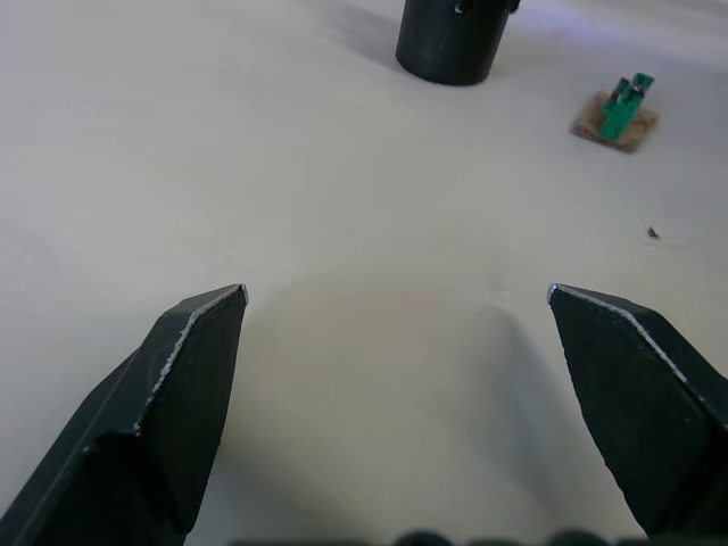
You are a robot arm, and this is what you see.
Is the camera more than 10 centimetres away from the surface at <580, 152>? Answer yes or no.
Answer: Yes.
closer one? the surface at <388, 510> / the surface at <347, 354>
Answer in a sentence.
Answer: The surface at <388, 510> is the nearer one.
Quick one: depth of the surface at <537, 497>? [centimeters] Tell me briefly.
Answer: Roughly 9.6 centimetres from the viewpoint.
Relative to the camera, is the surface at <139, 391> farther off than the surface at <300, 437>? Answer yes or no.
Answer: No.
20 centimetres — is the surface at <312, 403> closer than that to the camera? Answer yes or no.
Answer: Yes.
